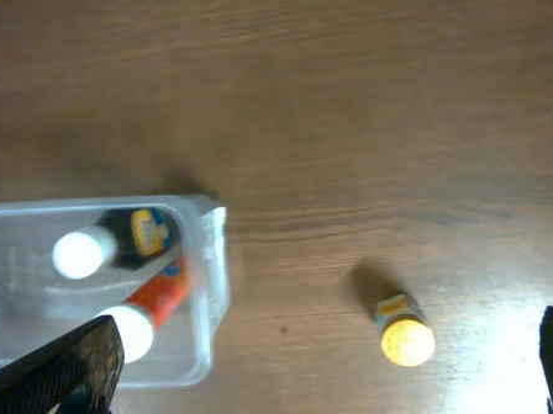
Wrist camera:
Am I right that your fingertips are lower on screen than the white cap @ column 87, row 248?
Yes.

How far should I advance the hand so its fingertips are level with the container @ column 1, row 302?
About 0.229 m.

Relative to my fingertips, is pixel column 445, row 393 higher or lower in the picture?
Lower.

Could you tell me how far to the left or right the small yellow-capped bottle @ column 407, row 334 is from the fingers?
Right by 0.071 m.

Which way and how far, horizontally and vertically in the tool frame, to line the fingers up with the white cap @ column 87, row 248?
Left by 0.143 m and down by 0.064 m.

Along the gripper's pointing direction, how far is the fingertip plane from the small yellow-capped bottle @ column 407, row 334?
About 0.164 m.

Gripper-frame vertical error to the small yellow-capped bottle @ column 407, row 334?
Down by 0.158 m.

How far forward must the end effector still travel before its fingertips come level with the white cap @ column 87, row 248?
About 0.138 m.

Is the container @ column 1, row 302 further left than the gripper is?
Yes.

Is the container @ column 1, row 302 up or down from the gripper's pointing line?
Down.

